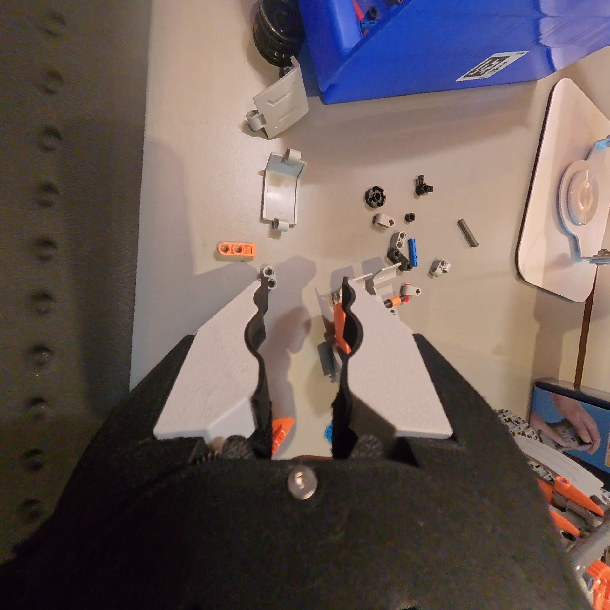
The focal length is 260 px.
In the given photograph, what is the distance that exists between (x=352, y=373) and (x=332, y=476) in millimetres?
31

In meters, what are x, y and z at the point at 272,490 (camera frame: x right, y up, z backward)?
(-0.006, -0.035, -0.048)

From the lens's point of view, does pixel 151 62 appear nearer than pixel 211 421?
No

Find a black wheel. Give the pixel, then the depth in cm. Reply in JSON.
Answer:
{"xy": [274, 33], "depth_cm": 14.6}

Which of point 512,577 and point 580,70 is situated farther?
point 580,70

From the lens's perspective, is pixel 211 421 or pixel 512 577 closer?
pixel 512 577

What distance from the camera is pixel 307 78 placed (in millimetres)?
174

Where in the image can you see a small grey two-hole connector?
(268, 278)

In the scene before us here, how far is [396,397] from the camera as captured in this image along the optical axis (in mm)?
70

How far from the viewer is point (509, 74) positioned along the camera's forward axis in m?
0.221

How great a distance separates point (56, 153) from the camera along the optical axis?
0.370 ft

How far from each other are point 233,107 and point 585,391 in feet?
1.400

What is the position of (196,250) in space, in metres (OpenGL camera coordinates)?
(-0.066, 0.033, -0.156)

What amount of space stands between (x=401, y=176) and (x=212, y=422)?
224 millimetres

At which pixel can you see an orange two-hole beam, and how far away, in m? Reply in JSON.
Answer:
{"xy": [236, 249], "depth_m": 0.164}

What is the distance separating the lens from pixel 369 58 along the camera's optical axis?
0.132 m

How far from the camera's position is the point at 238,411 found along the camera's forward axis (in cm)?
6.7

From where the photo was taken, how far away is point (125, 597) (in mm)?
37

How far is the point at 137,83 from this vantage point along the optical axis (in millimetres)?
129

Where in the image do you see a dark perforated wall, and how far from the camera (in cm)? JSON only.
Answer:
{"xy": [66, 231], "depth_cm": 11.6}
